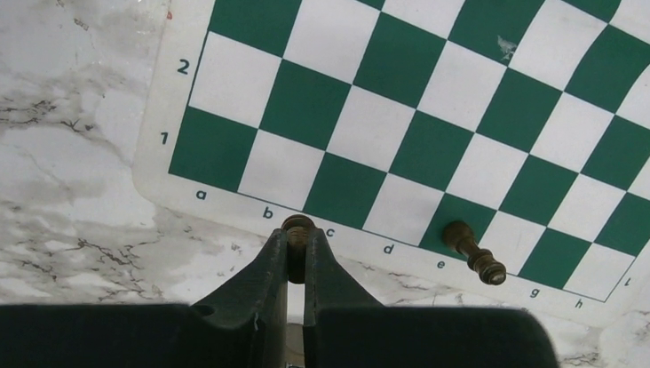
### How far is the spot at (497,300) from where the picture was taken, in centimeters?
Around 25.5 centimeters.

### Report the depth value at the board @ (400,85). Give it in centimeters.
Around 19.8 centimeters.

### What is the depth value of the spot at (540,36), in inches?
Around 7.8 inches.

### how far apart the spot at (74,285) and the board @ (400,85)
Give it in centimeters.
Around 21.3 centimeters.

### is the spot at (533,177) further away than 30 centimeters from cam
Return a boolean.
False

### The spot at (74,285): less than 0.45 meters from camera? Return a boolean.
True

